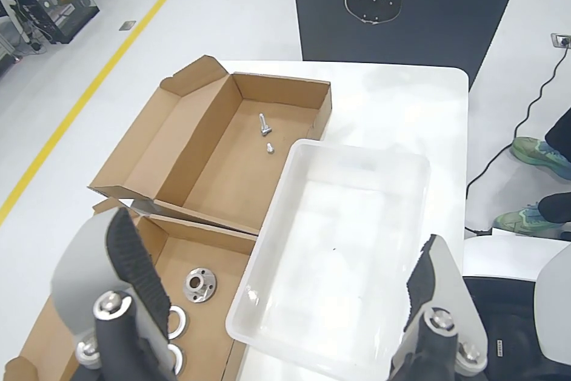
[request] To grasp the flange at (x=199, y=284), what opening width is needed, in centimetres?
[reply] 5.4
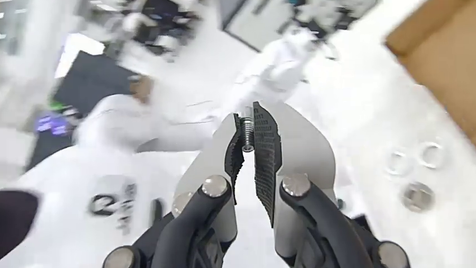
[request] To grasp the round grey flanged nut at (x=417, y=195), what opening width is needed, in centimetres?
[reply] 5.6
